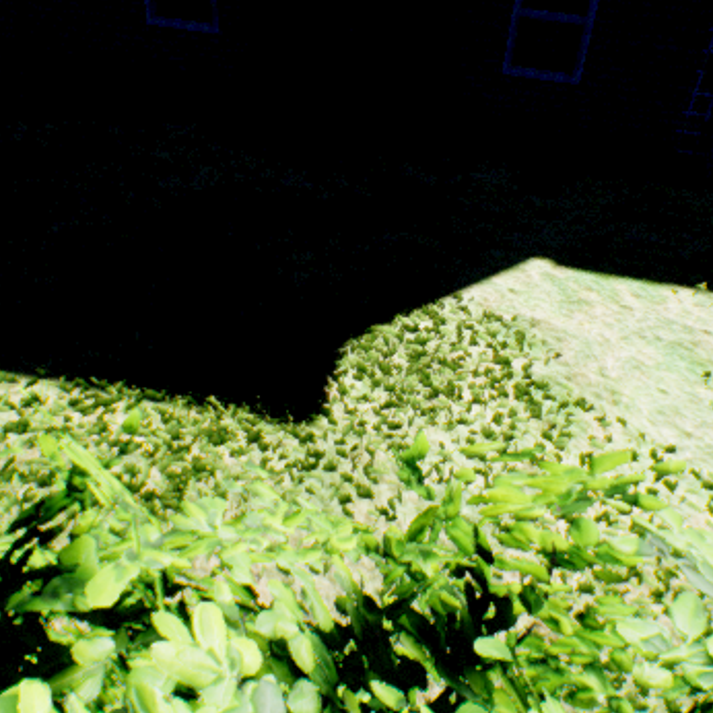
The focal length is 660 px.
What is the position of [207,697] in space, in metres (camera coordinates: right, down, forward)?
(-0.25, 0.57, 1.24)

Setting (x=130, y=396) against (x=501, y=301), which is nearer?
(x=130, y=396)

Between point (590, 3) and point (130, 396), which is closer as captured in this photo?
point (130, 396)

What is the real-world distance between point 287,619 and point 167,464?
3.18 metres

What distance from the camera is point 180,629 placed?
129 cm

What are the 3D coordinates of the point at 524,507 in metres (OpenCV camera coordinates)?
(0.40, 0.34, 1.57)

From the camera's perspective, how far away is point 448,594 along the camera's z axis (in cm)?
178

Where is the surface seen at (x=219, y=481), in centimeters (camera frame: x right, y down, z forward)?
(-82, 73, 427)

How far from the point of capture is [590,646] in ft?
6.24

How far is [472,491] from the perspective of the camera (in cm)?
436

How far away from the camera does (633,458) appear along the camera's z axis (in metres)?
4.61

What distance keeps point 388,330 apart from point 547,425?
4.98 ft

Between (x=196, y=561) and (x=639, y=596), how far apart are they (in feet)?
8.23

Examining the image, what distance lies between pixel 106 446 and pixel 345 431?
5.08 feet

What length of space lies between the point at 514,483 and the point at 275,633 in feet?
1.87

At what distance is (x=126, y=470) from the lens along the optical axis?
4358 millimetres

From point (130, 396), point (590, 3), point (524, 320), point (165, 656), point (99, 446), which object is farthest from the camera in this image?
point (590, 3)

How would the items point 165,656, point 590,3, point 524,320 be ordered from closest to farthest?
1. point 165,656
2. point 524,320
3. point 590,3

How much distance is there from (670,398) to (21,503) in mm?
4565

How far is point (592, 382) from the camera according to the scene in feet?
17.2

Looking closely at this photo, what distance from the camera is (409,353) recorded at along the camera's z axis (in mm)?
5321

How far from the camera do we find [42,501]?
158cm

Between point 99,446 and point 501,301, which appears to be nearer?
point 99,446
